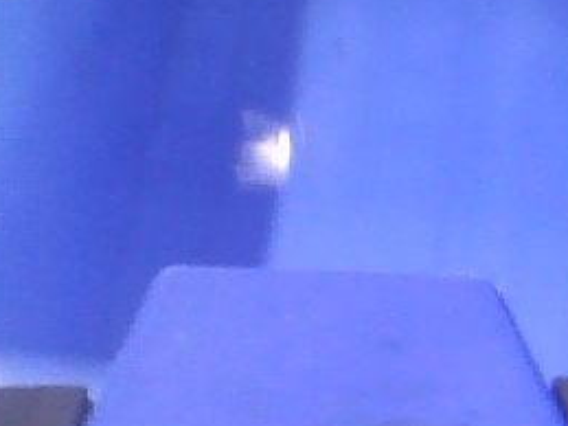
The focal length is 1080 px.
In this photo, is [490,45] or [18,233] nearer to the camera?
[18,233]

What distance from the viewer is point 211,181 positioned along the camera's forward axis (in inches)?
17.24

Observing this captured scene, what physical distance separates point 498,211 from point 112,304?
0.154 metres

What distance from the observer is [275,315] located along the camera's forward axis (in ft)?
0.363

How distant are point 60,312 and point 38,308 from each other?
0.020m

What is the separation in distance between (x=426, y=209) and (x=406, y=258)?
0.023m

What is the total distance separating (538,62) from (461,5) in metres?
0.043

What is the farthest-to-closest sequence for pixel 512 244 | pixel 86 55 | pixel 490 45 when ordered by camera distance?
pixel 490 45
pixel 512 244
pixel 86 55

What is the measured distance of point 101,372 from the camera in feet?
1.046

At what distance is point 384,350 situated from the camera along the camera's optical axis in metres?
0.102

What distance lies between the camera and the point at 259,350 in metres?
0.103

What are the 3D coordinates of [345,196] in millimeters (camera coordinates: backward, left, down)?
(-432, -25, -7)

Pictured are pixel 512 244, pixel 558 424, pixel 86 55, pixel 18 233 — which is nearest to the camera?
pixel 558 424

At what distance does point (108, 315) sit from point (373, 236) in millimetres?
106

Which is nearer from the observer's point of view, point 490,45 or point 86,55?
point 86,55

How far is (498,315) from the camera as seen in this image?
0.362ft

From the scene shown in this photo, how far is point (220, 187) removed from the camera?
437 millimetres

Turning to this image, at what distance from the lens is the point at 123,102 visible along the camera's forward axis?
1.365 feet

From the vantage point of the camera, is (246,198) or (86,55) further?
(246,198)

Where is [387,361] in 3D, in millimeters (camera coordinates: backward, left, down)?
(-100, -10, 14)

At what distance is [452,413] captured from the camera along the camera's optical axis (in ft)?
0.294

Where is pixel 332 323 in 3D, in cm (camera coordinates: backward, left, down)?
(-10.9, -0.5, 1.1)

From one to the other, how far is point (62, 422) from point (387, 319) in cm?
3.3
